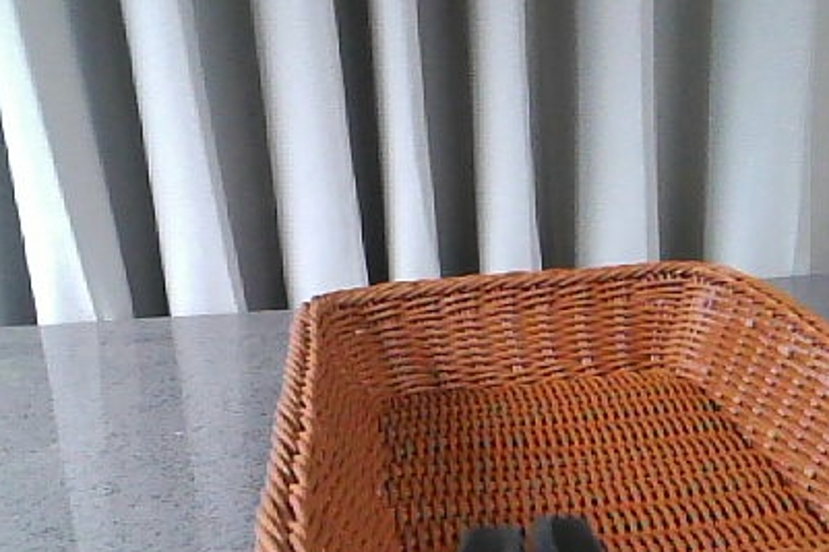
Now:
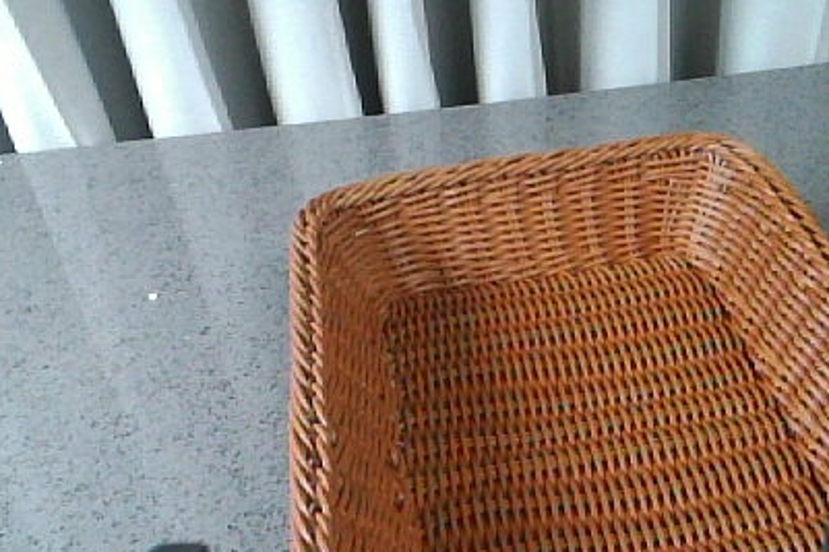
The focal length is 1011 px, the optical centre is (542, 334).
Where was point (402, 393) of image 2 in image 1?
[390, 456]
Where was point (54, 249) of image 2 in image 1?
[60, 379]
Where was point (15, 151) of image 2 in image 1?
[37, 324]
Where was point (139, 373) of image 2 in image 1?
[126, 455]
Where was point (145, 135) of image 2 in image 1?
[163, 314]
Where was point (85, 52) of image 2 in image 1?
[122, 236]
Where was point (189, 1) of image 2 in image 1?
[224, 189]
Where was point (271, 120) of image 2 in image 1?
[284, 303]
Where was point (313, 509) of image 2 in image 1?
[291, 453]
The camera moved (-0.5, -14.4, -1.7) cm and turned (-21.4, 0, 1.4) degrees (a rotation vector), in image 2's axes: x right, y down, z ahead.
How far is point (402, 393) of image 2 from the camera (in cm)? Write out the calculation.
Same point in image 1: (390, 456)
Lens distortion: small
Corrected for the turn = (390, 456) rotated by (21.4, 0, -1.4) degrees = (385, 76)
Disparity in y = 76 − 393 = -317 px
Pixels from centre = 76 − 334 = -258 px
Depth = (focal length × move down − pixels from centre × move ahead) / disparity = (1011 × (-14.4) − (-258) × (-1.7)) / (-317) = (-14558.4 − 438.6) / (-317) = -14997 / (-317) = 47.3 cm
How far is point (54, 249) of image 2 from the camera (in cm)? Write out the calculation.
Same point in image 1: (60, 379)
Lens distortion: small
Corrected for the turn = (60, 379) rotated by (21.4, 0, -1.4) degrees = (31, 2)
Disparity in y = 2 − 249 = -247 px
Pixels from centre = 2 − 334 = -332 px
Depth = (focal length × move down − pixels from centre × move ahead) / disparity = (1011 × (-14.4) − (-332) × (-1.7)) / (-247) = (-14558.4 − 564.4) / (-247) = -15122.8 / (-247) = 61.2 cm
